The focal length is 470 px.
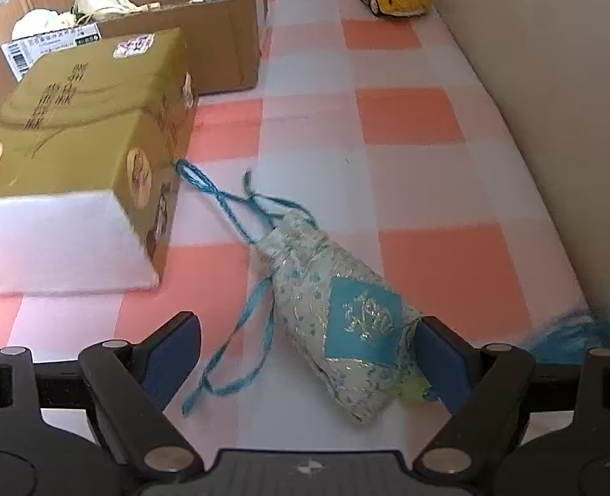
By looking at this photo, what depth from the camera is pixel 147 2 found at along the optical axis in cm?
34.5

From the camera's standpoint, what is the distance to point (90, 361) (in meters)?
0.09

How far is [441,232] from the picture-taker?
0.20 m

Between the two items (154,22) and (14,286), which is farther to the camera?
(154,22)

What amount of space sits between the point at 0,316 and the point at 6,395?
145 mm

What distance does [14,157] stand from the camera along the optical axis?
0.17m

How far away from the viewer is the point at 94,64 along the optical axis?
20.7 cm

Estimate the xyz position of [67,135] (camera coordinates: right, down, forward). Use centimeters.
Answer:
(-9.7, -4.4, 16.9)

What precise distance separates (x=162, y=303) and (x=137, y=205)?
43 mm

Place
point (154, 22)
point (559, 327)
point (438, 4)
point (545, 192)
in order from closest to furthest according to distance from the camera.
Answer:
point (559, 327), point (545, 192), point (154, 22), point (438, 4)

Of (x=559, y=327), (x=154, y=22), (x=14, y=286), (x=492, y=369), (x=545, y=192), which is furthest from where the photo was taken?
(x=154, y=22)

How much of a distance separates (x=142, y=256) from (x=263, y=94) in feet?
0.49

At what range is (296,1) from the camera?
37.9 centimetres

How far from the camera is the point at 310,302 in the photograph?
13.6cm

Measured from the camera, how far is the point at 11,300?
0.20 metres

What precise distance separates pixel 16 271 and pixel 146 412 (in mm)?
151

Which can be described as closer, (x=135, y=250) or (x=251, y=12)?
(x=135, y=250)

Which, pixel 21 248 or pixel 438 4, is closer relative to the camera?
pixel 21 248

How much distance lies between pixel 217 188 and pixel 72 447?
0.594 feet

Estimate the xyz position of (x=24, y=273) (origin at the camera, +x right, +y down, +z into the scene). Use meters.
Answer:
(-0.123, 0.013, 0.181)

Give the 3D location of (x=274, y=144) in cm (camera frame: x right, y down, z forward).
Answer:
(-1.6, -5.5, 24.5)

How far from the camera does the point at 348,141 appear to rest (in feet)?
0.80

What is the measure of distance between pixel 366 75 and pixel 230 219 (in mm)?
141
